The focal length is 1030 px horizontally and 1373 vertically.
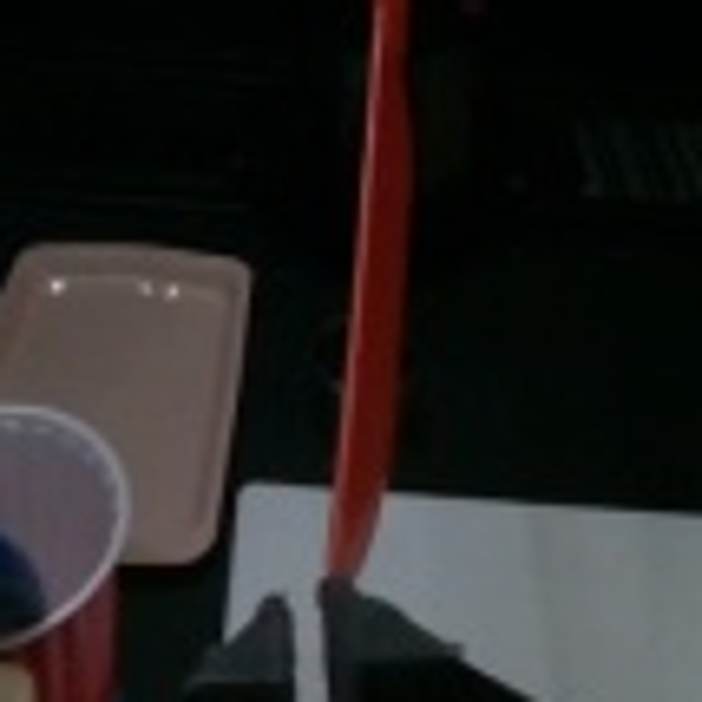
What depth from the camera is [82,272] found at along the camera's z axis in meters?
0.703

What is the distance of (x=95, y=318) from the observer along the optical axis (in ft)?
2.207

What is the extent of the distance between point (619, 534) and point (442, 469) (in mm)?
101

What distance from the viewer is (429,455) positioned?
601 mm

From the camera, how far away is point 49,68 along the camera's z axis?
2.875 feet

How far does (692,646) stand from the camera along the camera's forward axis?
51.4cm

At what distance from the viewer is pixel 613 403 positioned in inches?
25.52

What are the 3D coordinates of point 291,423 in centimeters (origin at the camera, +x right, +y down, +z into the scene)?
(-3.6, 3.3, 61.9)

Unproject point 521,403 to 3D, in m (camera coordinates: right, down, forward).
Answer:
(0.104, 0.025, 0.642)

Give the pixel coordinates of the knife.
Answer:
[377,154]

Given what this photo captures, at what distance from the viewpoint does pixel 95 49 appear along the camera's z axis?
0.871 m

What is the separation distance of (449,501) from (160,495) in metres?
0.160

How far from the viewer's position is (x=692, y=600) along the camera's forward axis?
1.752 ft
